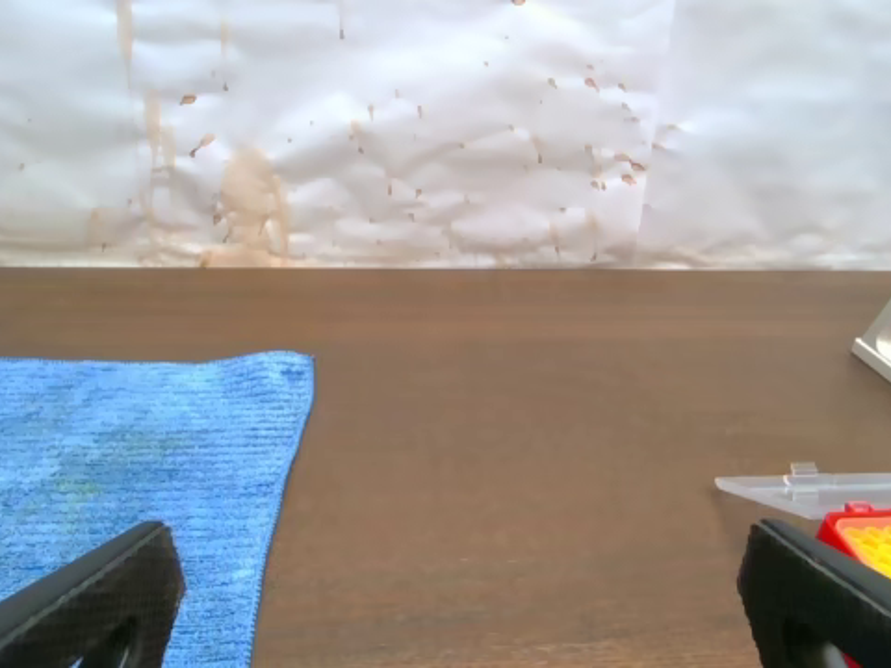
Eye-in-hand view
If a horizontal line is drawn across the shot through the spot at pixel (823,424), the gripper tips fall below it.
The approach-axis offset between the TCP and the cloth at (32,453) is 0.200 m.
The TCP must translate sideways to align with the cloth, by 0.260 m to the left.
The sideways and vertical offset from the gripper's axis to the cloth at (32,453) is 0.260 m to the left and 0.147 m down.
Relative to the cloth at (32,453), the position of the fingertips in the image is lower.
